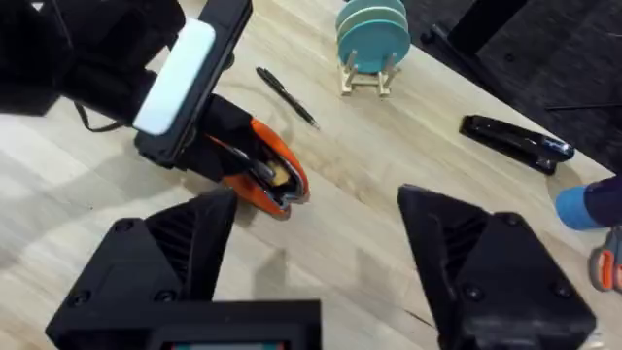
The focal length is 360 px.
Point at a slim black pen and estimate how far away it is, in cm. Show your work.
Pixel: (287, 95)
Edge pixels: (257, 67), (319, 128)
Size in pixels = √((319 - 257)² + (128 - 67)²) = 87 px
Actual size ≈ 14.6 cm
Depth = focal length · actual size / size in pixels = 360 · 14.6 / 87 = 60.4 cm
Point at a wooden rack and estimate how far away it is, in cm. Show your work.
Pixel: (384, 81)
Edge pixels: (340, 73), (394, 74)
Size in pixels = √((394 - 340)² + (74 - 73)²) = 54 px
Actual size ≈ 9.6 cm
Depth = focal length · actual size / size in pixels = 360 · 9.6 / 54 = 64.0 cm
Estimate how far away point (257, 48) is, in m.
0.612
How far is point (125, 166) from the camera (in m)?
0.525
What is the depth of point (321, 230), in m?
0.543
